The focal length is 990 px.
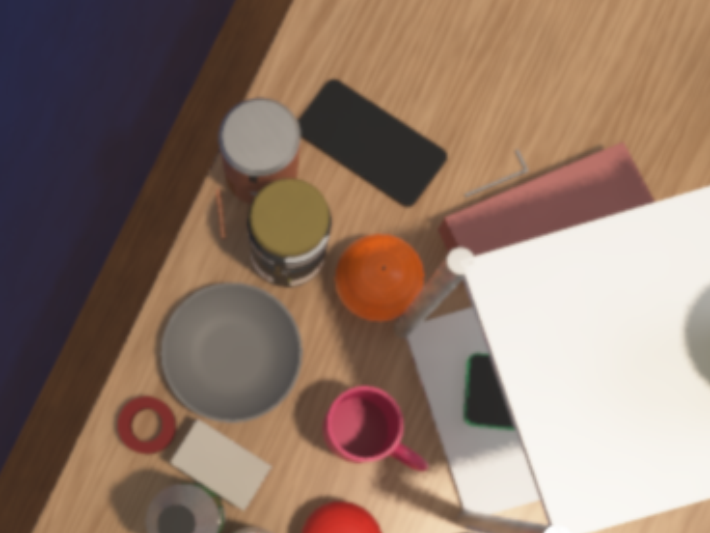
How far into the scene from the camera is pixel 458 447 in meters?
0.96

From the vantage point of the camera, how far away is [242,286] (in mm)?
953

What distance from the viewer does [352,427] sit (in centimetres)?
95.8

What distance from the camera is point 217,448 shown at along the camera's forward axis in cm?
90.4

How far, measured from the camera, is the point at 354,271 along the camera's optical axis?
3.031 ft

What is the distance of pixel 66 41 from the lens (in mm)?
1268

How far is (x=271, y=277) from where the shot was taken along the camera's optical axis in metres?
0.95

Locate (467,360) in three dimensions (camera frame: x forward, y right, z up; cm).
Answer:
(96.7, 10.4, -8.9)

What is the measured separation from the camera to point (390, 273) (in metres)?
0.92

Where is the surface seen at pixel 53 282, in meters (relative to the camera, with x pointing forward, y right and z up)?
(1.642, -0.515, -0.027)

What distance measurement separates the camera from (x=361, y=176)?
1008mm
